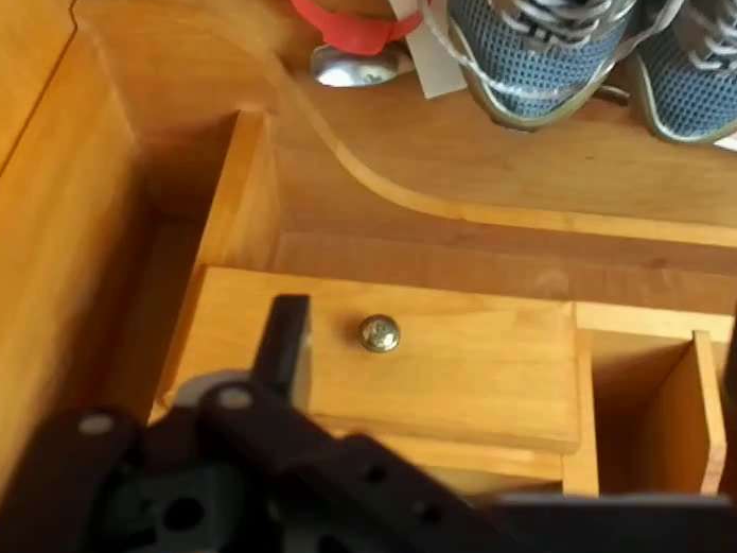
[INFO] closer one (the small drawer @ (450, 385), point (651, 445)): The small drawer @ (450, 385)
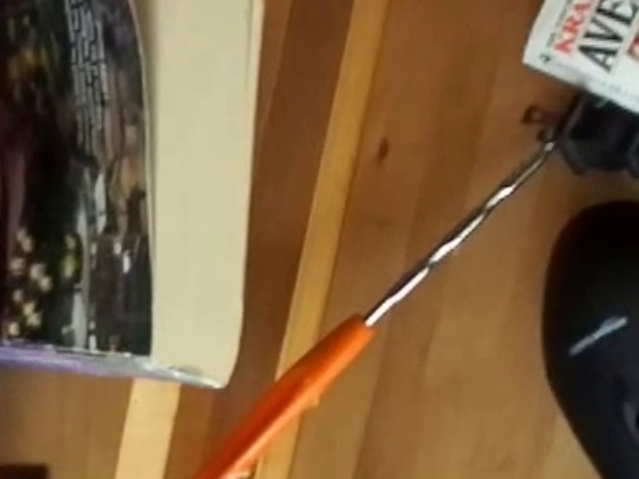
[INFO] closer one (the thick book @ (104, 163), point (383, 148)): The thick book @ (104, 163)
